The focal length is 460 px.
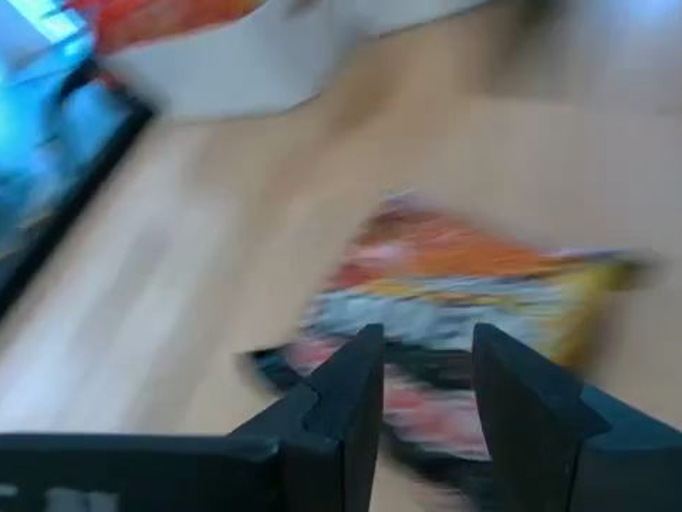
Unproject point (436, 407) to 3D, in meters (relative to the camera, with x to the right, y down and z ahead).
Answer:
(0.036, 0.056, 0.168)

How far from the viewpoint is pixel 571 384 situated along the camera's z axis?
7.0 cm

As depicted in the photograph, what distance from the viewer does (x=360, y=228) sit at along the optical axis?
280 millimetres

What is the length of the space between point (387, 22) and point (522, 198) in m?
0.242

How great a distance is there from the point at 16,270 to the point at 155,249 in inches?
5.82

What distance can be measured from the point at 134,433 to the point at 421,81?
0.298 metres

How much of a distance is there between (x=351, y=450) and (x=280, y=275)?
229mm

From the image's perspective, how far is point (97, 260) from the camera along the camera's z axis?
1.306ft

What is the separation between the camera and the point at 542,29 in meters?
0.311

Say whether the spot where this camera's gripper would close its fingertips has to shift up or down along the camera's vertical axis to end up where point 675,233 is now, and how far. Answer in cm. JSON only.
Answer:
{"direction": "up", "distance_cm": 3.0}

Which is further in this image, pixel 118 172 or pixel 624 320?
pixel 118 172

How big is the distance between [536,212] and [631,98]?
0.090 m

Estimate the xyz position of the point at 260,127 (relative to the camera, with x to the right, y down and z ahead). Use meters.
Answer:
(-0.068, -0.111, 0.406)

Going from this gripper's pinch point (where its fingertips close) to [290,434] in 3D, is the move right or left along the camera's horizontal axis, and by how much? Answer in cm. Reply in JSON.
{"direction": "left", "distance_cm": 2.7}

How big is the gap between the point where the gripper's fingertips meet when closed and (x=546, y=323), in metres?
0.078

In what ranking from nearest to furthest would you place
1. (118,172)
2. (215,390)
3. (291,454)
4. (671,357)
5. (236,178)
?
(291,454) → (671,357) → (215,390) → (236,178) → (118,172)

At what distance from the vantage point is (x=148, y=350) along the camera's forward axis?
0.999 feet

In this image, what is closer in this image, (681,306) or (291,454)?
(291,454)

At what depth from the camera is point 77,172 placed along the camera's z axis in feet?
1.573

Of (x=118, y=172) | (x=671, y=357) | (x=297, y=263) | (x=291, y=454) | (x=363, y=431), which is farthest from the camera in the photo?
(x=118, y=172)

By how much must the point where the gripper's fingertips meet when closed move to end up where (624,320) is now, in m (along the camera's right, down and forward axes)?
(0.097, 0.007, 0.072)

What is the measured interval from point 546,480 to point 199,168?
0.393 metres

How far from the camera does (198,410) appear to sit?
0.844 ft

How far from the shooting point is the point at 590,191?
0.221 metres

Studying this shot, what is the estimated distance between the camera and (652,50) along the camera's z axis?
25.4 cm

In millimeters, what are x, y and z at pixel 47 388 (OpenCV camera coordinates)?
(-198, 90, 328)

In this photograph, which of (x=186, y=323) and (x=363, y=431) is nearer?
(x=363, y=431)
